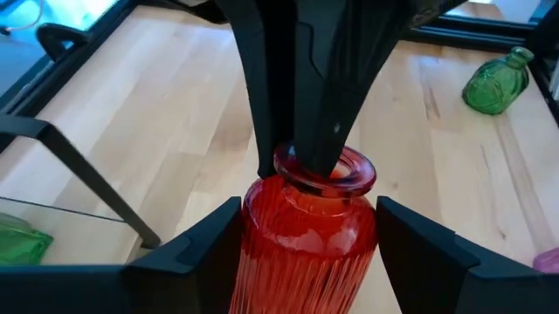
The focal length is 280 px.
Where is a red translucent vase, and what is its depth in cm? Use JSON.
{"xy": [309, 234], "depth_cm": 8.8}
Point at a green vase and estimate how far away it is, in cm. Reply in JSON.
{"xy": [498, 83], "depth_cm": 37.0}
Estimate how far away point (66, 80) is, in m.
0.388
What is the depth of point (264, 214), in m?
0.090
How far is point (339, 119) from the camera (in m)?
0.085
